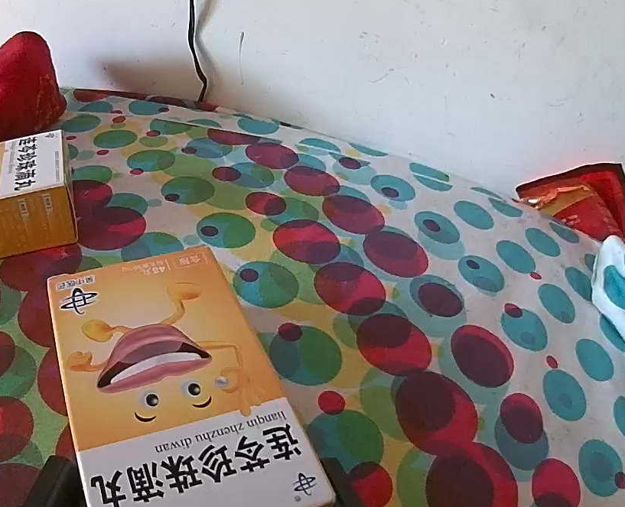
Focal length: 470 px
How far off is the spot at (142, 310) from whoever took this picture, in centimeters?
11.6 centimeters.
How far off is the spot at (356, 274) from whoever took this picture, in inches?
7.4 inches.
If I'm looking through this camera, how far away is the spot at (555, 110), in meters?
0.244 meters.
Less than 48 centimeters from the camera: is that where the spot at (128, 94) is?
Yes.
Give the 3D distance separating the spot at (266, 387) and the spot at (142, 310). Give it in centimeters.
3.9 centimeters.
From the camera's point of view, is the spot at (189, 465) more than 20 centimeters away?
No.
